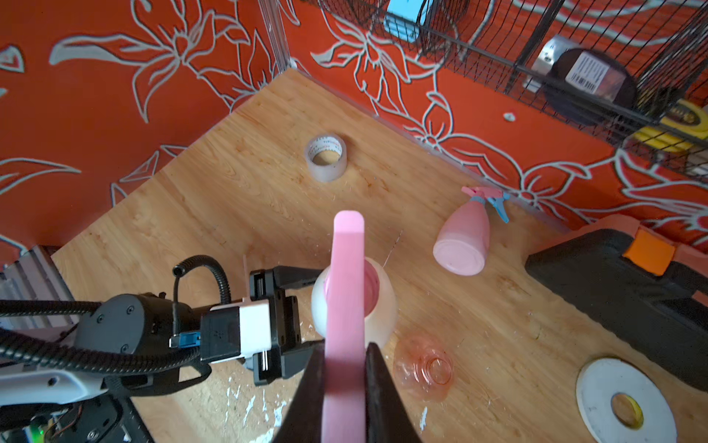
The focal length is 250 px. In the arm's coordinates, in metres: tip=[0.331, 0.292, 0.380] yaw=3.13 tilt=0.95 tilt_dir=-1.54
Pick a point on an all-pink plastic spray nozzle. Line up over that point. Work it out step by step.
All-pink plastic spray nozzle: at (347, 268)
Where the gripper would land: (358, 357)
Gap right in the image: about 0.000 m
Gap up in the image: about 0.029 m
Image right, in the arm's axes = (cos(yaw), sin(yaw)) = (cos(3.13), sin(3.13)) = (-1.000, 0.012)
Image up, in the arm's axes = (-sin(yaw), cos(yaw)) = (-0.012, -1.000)
Move = gap right * image right + gap up * image up = 0.000 * (-1.000, 0.012) + 0.029 * (-0.012, -1.000) = (0.000, -0.029) m
New position = tip + move = (0.331, 0.292) + (0.000, -0.029) = (0.331, 0.263) m
Length of the move = sqrt(0.000^2 + (-0.029)^2) = 0.029 m
Lined up to begin with (within 0.02 m)? 0.029 >= 0.02, so no
